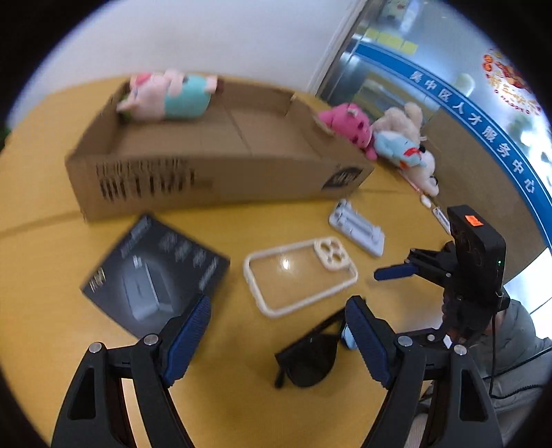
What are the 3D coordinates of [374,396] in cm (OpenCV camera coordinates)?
(12.1, 19.7, 18.9)

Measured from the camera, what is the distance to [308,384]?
0.178m

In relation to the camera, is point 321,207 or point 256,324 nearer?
point 256,324

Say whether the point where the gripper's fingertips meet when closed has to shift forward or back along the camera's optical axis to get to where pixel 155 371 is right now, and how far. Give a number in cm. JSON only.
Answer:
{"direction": "back", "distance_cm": 7.8}

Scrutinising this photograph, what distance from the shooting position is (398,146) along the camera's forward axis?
0.534 m

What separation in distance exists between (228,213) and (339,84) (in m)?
1.102

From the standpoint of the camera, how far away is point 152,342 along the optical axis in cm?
6.6

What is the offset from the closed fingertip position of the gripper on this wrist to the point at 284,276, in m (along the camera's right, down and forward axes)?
(0.009, 0.010, 0.117)

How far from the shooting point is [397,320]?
27.1cm

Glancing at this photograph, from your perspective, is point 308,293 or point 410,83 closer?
point 308,293

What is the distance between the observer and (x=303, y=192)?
0.998ft

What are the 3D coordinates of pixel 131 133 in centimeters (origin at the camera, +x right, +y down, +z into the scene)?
(-26.8, -19.3, 28.6)

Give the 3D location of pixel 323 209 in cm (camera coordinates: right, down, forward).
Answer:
(7.8, -5.0, 35.1)

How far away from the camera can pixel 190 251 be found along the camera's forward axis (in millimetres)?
179

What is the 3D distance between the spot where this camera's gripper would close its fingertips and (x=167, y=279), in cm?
9.4

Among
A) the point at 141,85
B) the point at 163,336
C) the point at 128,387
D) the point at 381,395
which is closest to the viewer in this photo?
the point at 163,336

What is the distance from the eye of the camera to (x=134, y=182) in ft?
0.543

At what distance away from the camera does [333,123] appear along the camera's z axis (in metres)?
0.558

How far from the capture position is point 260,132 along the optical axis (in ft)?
1.393

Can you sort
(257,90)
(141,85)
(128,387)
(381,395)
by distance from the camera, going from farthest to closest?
(257,90) → (141,85) → (381,395) → (128,387)

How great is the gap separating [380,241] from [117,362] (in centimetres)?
36.8

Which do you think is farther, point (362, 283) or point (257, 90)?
point (257, 90)

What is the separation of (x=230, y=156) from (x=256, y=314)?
0.531ft

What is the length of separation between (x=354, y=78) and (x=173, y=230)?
45.16 inches

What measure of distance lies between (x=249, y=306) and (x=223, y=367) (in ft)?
0.230

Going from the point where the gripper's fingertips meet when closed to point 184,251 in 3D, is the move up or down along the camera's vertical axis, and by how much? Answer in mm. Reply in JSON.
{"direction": "up", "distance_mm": 24}

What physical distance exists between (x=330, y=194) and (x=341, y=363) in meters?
0.259
